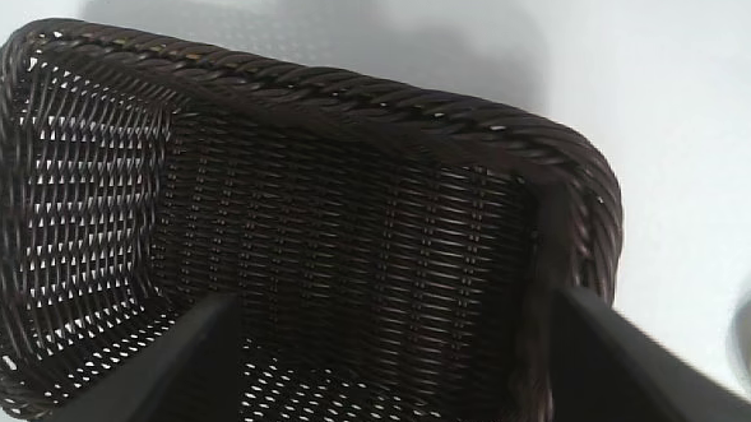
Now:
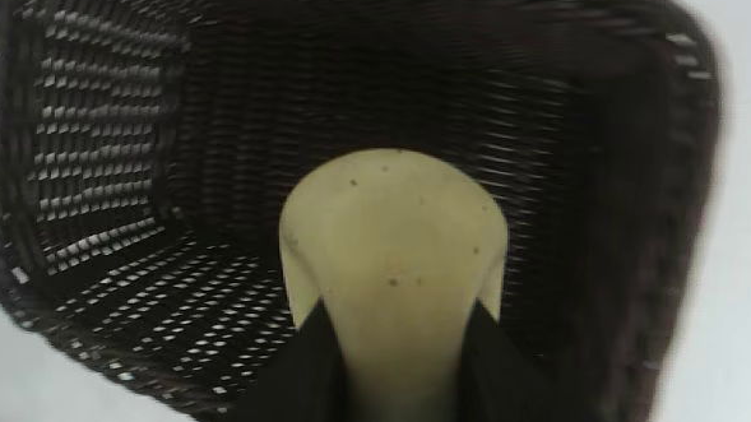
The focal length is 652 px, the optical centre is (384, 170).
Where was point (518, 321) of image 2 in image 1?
[470, 391]
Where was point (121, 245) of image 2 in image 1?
[105, 327]
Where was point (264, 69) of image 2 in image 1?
[239, 159]
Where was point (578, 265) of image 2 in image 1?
[523, 340]
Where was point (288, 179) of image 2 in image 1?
[260, 260]
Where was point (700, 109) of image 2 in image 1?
[602, 225]
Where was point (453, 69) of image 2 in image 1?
[409, 162]
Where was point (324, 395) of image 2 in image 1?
on the gripper
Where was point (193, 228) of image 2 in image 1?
[172, 307]
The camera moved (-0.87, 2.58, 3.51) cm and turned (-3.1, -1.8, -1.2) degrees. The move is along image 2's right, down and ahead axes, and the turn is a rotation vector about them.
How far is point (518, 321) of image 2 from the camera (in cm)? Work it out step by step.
Same point in image 1: (470, 391)
Lens distortion: small
Without the rotation = (470, 391) rotated by (3.1, 1.8, 1.2) degrees = (485, 355)
Parallax in y = 355 - 321 = 34 px
Pixels from centre = 355 - 170 = 185 px
Depth = (focal length × move down - pixels from centre × move ahead) / parallax = (652 × 2.58 - 185 × 3.51) / 34 = (1682.16 - 649.35) / 34 = 1032.81 / 34 = 30.4 cm
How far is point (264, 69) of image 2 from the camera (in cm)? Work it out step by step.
Same point in image 1: (239, 159)
Lens distortion: small
Without the rotation = (239, 159) rotated by (3.1, 1.8, 1.2) degrees = (261, 121)
Parallax in y = 121 - 69 = 52 px
Pixels from centre = 121 - 170 = -49 px
Depth = (focal length × move down - pixels from centre × move ahead) / parallax = (652 × 2.58 - (-49) × 3.51) / 52 = (1682.16 - (-171.99)) / 52 = 1854.15 / 52 = 35.7 cm
